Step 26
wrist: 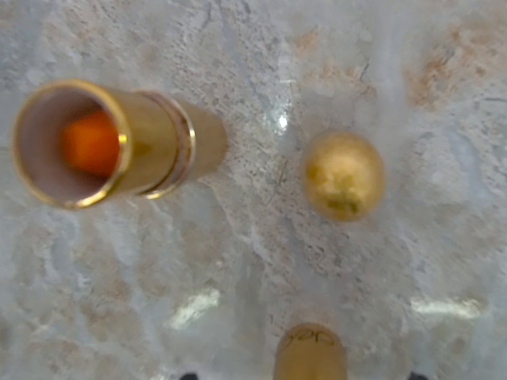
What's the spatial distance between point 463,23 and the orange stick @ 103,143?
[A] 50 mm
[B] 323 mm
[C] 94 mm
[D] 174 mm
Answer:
C
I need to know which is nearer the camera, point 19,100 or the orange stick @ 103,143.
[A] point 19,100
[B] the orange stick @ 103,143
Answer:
B
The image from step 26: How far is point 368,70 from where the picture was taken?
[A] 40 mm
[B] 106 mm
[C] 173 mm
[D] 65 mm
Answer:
B
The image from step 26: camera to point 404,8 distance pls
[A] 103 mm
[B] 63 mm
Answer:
A
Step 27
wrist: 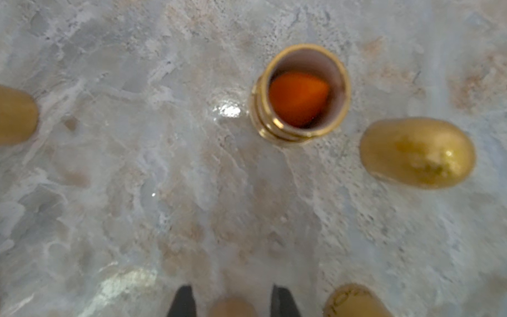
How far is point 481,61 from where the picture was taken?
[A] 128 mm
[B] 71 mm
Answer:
A
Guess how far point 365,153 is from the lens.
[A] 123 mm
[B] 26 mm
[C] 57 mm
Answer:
A
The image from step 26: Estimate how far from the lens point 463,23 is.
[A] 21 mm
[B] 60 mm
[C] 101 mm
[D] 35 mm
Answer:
C
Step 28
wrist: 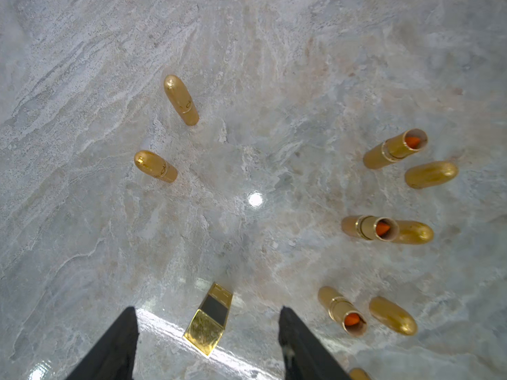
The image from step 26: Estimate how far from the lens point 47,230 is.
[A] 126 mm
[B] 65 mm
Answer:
A
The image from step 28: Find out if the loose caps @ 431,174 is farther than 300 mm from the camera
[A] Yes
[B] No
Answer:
B
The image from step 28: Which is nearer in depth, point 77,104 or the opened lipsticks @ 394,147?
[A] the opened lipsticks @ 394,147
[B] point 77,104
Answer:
A
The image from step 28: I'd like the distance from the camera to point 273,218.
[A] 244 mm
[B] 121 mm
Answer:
A
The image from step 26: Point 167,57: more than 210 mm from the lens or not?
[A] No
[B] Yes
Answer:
A
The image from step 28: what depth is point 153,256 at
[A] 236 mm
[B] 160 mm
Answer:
A
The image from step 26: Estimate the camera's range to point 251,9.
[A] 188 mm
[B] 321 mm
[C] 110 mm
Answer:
C
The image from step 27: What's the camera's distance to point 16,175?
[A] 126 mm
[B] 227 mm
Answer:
A
